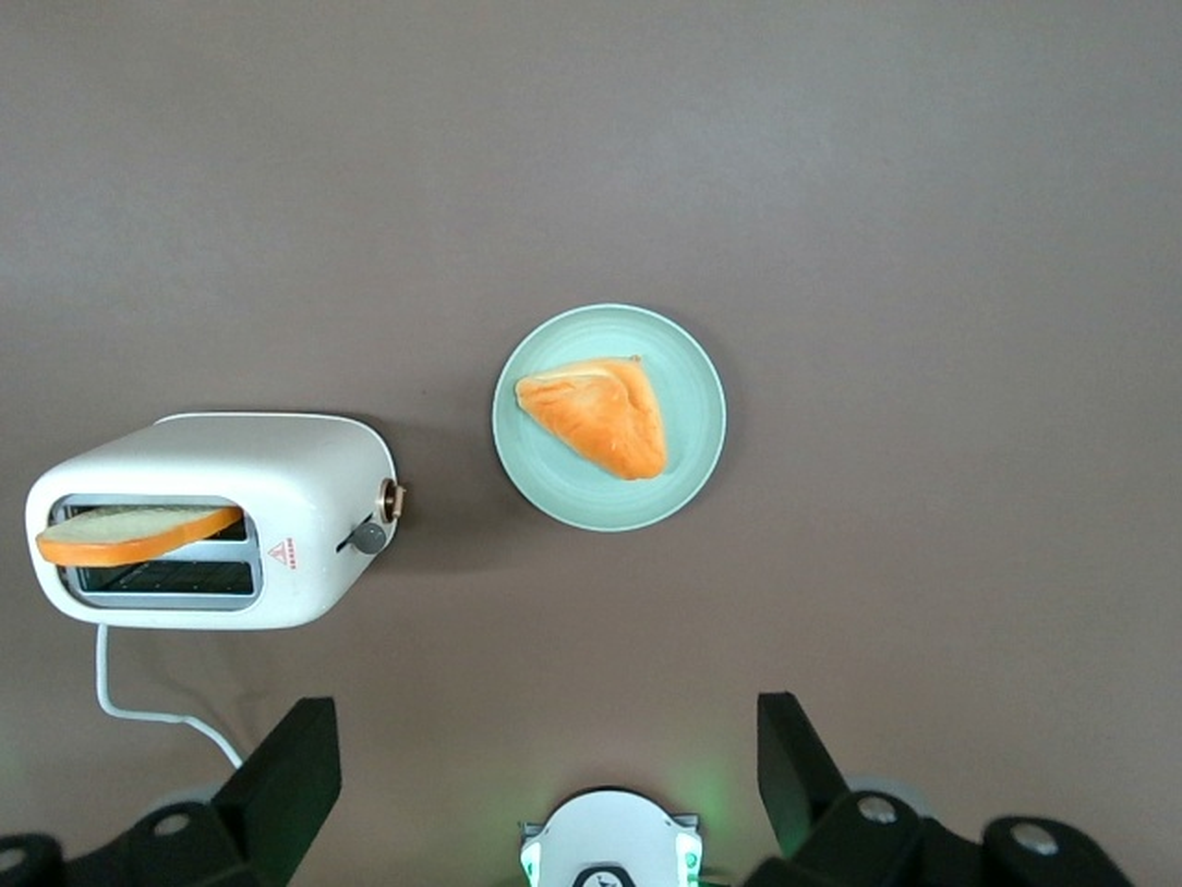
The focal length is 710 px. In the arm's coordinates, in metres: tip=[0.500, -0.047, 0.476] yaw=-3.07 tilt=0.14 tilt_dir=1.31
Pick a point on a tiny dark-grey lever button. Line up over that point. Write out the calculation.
Tiny dark-grey lever button: at (366, 536)
Where the gripper would land: (613, 368)
Gap right in the picture ≈ -0.180 m
Gap up in the picture ≈ -0.104 m
Picture right, in the arm's axes = (cos(yaw), sin(yaw)) = (cos(-3.07), sin(-3.07)) = (-0.997, -0.072)
Picture up, in the arm's axes = (-sin(yaw), cos(yaw)) = (0.072, -0.997)
Move = gap right × picture right + gap up × picture up = -0.180 × (-0.997, -0.072) + (-0.104) × (0.072, -0.997) = (0.172, 0.117) m
Target = tip + move = (0.500, -0.047) + (0.172, 0.117) = (0.672, 0.070) m
Distance to move = √(0.172² + 0.117²) = 0.208 m
Already lined up (within 0.02 m)? 0.208 ≥ 0.02, so no
